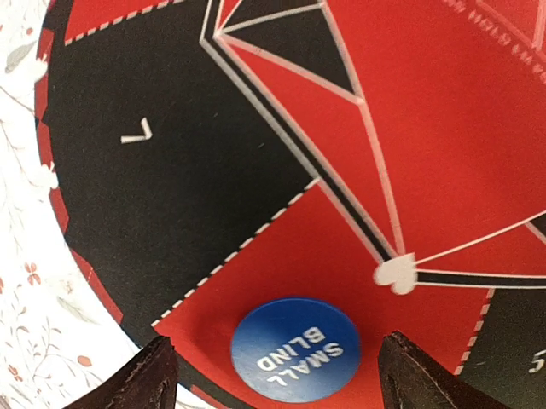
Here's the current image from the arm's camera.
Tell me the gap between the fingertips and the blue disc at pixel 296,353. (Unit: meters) Estimated at 0.009 meters.
